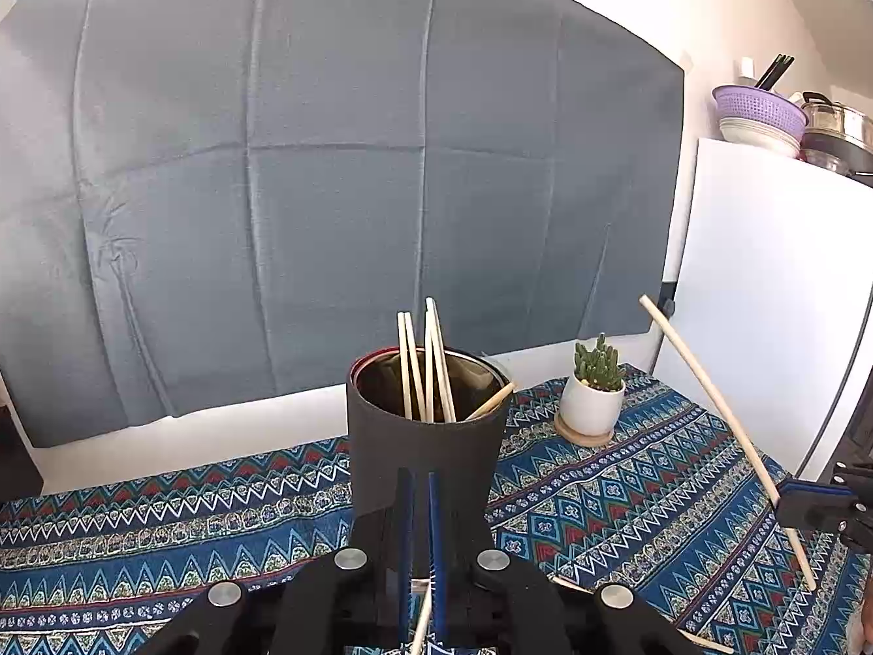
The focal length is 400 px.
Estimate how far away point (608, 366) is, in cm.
44.2
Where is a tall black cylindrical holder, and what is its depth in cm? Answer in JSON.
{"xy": [387, 443], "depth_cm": 22.7}
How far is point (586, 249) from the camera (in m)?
0.612
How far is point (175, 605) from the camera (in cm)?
24.3
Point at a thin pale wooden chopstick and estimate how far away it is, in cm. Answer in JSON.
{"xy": [503, 393], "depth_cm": 24.8}
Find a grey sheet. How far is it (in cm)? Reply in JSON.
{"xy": [221, 163], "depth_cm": 33.8}
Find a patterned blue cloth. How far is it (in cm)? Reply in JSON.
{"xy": [666, 511], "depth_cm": 36.1}
